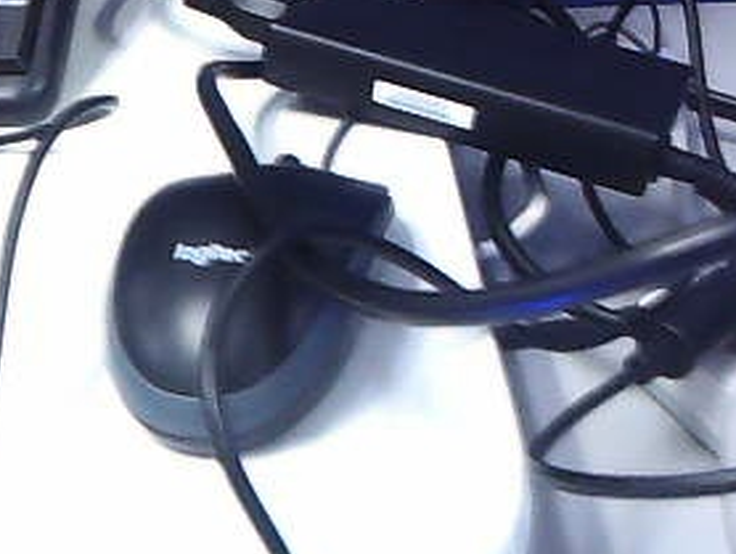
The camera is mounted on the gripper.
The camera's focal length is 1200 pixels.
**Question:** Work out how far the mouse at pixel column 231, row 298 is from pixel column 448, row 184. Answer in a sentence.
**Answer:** The distance of the mouse at pixel column 231, row 298 from pixel column 448, row 184 is about 0.134m.

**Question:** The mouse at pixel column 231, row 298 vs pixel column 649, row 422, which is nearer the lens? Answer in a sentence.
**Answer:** Depth-wise, of the mouse at pixel column 231, row 298 and pixel column 649, row 422, the nearer is the mouse at pixel column 231, row 298.

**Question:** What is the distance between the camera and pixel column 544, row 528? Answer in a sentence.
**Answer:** In camera coordinates, pixel column 544, row 528 has a depth of 0.315m.

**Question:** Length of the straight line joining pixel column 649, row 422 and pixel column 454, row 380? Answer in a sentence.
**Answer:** The Euclidean distance from pixel column 649, row 422 to pixel column 454, row 380 measures 0.101m.

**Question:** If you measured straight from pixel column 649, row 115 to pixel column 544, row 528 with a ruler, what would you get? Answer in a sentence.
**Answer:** distance from pixel column 649, row 115 to pixel column 544, row 528 is roughly 0.133m

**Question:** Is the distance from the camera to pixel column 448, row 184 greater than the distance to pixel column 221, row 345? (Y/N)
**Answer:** Y.

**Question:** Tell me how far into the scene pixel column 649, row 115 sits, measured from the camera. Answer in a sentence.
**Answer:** The camera sees pixel column 649, row 115 at a depth of 0.372m.

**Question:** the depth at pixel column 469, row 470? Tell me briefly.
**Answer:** The camera is separated from pixel column 469, row 470 by 0.251m.

